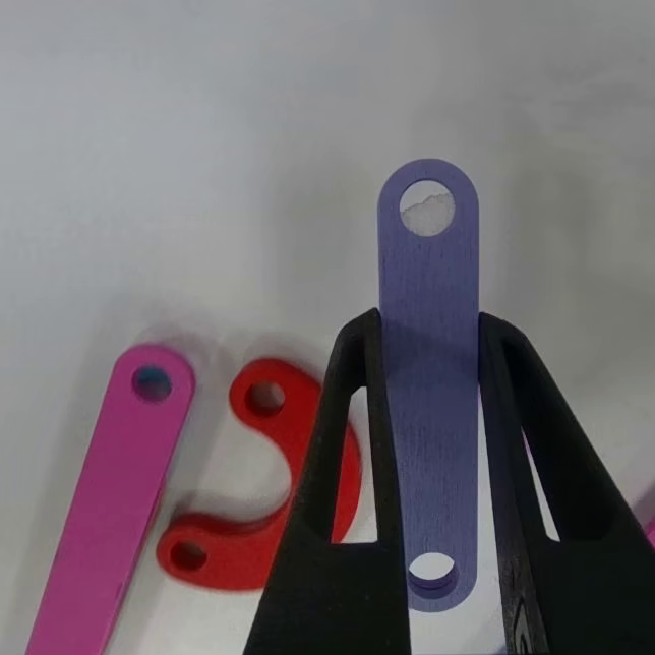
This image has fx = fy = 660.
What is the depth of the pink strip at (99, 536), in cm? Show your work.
Physical size ~ 2.0 cm
Opposite edges: (65, 525), (139, 550)
Size in the image = sqrt((139 - 65)**2 + (550 - 525)**2) = 78 px
Depth = focal length * physical size / size in the image = 660 * 2.0 / 78 = 16.9 cm
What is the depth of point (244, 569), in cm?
17.9
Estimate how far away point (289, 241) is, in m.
0.160
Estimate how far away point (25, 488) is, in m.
0.177
